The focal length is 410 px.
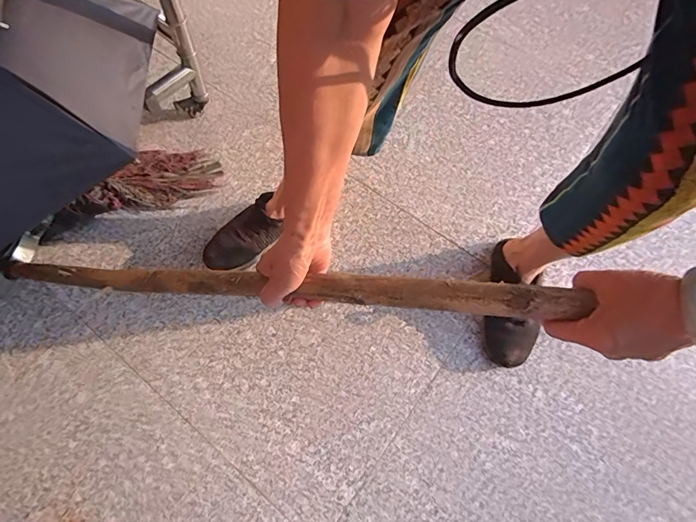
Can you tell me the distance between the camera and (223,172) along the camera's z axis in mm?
925

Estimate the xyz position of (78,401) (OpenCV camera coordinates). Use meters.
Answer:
(-0.501, 0.260, 0.716)

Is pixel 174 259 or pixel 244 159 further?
pixel 244 159

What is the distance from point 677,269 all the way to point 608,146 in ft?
1.966

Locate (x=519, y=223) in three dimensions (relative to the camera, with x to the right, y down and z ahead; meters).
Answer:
(0.363, -0.080, 0.927)

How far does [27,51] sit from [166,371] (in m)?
0.592

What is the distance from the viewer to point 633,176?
0.458m

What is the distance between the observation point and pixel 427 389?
769 millimetres

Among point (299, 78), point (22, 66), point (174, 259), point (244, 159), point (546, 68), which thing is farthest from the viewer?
point (546, 68)

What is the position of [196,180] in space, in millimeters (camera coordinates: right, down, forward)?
(-346, -184, 907)

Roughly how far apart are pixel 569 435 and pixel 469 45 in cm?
95.8

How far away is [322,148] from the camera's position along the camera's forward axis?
1.156ft

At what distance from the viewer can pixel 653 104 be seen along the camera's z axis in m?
0.433

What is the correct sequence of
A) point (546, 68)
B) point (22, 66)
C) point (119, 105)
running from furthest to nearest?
point (546, 68), point (119, 105), point (22, 66)

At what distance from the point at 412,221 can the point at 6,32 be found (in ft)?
2.598

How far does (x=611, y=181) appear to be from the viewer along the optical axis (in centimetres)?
49.1

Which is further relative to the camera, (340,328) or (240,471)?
(340,328)

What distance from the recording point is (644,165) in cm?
44.2

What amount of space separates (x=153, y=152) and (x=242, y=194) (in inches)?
9.52

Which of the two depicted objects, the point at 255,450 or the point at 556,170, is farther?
the point at 556,170

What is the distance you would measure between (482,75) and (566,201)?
668 mm

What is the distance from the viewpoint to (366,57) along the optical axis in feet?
1.009

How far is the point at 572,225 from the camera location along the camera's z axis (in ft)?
1.938
